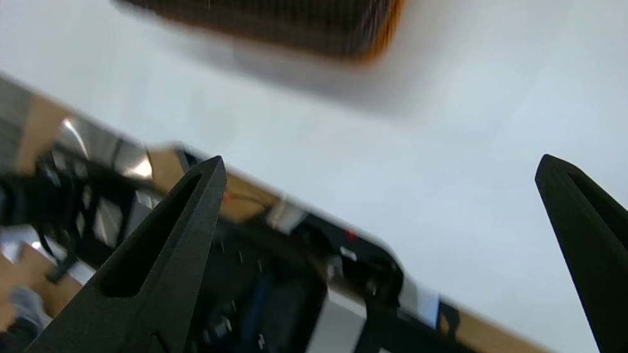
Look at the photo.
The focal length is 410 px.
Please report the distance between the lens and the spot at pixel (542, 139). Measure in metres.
It's roughly 0.396 m from the lens.

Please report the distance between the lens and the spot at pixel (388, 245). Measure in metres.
It's roughly 0.456 m from the lens.

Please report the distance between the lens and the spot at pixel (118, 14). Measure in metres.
It's roughly 0.634 m from the lens.

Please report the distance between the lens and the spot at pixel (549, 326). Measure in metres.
It's roughly 0.385 m from the lens.

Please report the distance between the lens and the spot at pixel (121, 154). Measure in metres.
It's roughly 0.624 m from the lens.

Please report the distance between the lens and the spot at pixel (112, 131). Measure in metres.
It's roughly 0.632 m from the lens.

